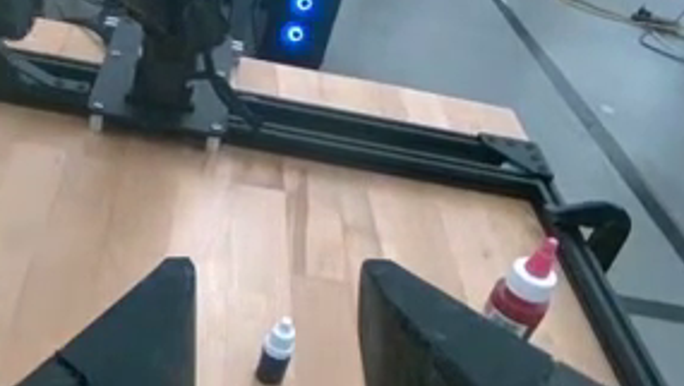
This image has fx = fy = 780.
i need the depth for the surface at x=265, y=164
72.0 centimeters

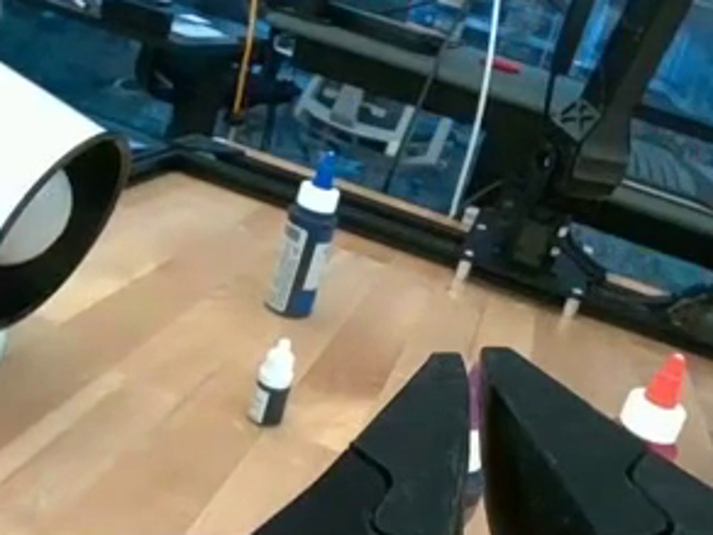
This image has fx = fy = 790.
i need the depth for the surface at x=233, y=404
44.7 centimeters

